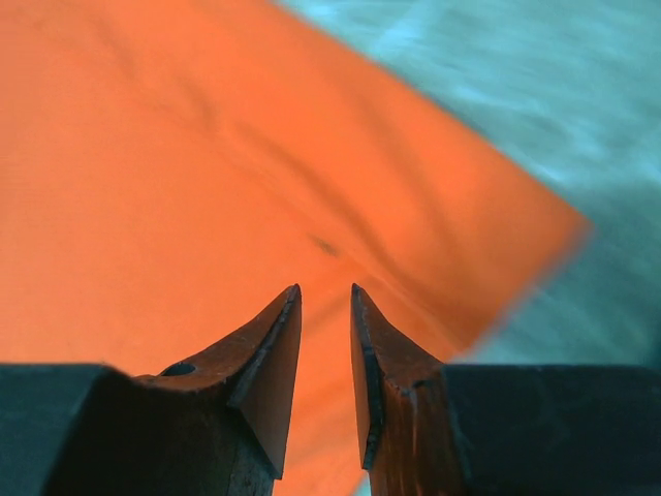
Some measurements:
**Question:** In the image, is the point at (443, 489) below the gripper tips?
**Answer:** Yes.

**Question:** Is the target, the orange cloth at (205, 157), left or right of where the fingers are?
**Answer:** Left.

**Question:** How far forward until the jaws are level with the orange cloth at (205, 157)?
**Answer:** Approx. 0.098 meters.

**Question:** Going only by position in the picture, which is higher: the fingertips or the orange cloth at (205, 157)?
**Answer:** The orange cloth at (205, 157).

